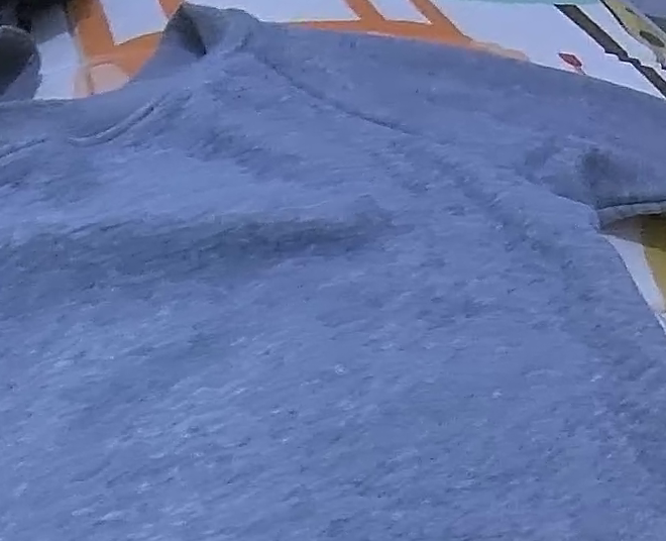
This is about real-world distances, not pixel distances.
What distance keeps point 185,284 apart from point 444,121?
20.8cm

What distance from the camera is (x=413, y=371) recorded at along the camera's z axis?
32.6 cm

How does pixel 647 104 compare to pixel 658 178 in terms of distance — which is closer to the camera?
pixel 658 178

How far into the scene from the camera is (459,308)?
14.02 inches

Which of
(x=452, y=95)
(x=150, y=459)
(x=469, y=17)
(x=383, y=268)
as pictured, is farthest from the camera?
(x=469, y=17)

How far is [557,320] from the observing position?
364mm

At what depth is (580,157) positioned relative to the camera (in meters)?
0.44

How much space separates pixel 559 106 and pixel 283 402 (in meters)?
0.33

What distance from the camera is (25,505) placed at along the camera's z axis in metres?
0.25

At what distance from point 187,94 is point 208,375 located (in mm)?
182

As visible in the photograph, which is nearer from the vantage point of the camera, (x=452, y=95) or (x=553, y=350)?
(x=553, y=350)

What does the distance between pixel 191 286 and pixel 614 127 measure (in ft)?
1.11

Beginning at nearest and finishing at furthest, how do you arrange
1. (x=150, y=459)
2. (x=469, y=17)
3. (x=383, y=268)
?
(x=150, y=459) → (x=383, y=268) → (x=469, y=17)

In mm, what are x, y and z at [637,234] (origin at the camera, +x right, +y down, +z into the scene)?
(188, -31, 445)

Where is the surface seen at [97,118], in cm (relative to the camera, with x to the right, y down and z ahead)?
(-12.4, -8.7, 39.5)

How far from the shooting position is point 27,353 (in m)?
0.29

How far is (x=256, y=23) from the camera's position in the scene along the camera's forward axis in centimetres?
47.8

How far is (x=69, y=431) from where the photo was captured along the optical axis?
0.901 ft

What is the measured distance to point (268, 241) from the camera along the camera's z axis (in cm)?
35.7

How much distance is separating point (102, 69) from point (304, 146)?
15.9cm

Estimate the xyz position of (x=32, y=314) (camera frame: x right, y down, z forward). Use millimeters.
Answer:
(-128, 15, 307)

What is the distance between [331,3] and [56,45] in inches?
8.91

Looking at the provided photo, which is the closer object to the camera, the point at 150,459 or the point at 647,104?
the point at 150,459
